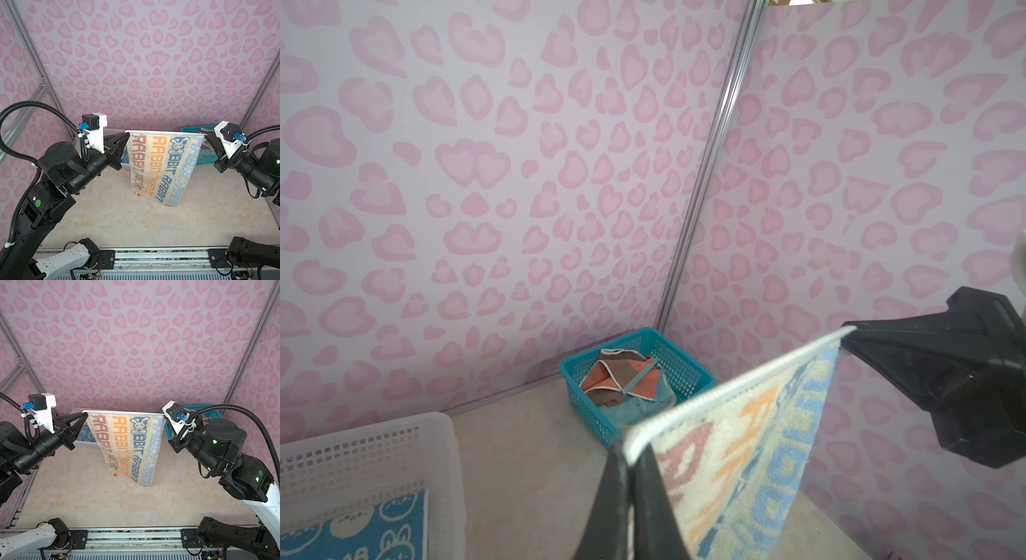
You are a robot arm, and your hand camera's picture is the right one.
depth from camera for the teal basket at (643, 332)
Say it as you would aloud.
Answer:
Thirty-seven inches.
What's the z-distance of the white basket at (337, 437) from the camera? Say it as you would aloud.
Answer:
Eighteen inches.
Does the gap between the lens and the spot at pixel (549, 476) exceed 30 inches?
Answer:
Nope.
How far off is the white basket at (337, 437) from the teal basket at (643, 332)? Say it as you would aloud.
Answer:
Twenty-seven inches.
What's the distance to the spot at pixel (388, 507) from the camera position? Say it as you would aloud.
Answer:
Eighteen inches.
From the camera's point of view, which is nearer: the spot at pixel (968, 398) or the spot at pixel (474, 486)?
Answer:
The spot at pixel (968, 398).
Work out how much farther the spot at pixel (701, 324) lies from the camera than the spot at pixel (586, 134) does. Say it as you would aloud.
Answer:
Fourteen inches.
